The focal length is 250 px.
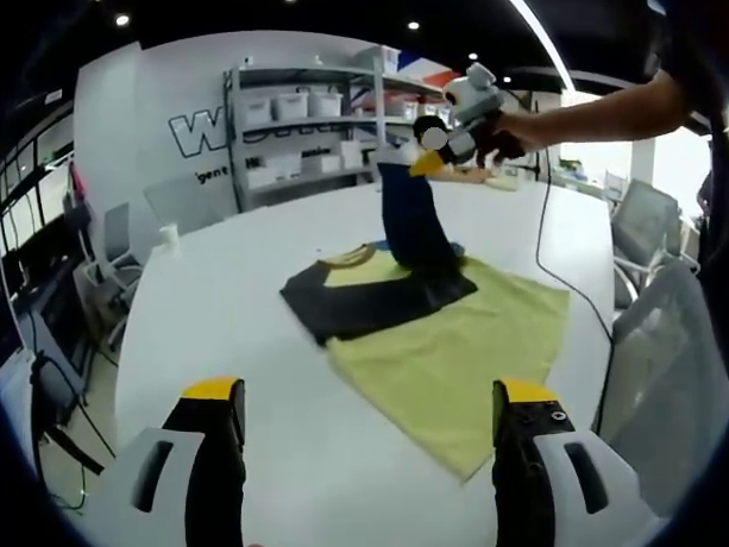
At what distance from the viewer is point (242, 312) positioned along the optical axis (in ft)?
1.25

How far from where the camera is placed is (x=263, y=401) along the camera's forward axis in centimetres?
23.6

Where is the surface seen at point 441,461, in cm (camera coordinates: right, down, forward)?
(6.7, 16.6, 16.9)

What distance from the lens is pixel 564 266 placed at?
436 millimetres

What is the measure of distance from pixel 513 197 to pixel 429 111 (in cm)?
259.2

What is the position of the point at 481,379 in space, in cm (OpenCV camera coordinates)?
(12.9, 11.9, 24.2)

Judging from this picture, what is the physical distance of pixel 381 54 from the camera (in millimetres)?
2082

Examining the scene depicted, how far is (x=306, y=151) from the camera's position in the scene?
8.648 feet

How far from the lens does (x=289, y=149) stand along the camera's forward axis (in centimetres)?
249.9

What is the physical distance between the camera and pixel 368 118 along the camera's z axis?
7.374ft

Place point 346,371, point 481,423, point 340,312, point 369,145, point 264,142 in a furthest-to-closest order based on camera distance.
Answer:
point 369,145
point 264,142
point 340,312
point 346,371
point 481,423

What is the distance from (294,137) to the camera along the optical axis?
2478mm

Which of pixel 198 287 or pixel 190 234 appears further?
pixel 190 234

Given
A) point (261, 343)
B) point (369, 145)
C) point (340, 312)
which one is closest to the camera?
point (261, 343)

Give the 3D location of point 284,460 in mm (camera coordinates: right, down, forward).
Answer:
(-74, 172, 177)

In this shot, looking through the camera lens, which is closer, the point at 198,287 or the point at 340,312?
the point at 340,312

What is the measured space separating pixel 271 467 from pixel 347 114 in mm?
3368

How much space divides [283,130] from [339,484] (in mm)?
2952

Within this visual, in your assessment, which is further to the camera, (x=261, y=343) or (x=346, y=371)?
(x=261, y=343)

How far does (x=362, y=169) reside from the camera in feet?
8.01

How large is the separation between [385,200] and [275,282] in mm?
255

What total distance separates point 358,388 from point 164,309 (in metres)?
0.42

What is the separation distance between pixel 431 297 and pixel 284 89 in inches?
114.43
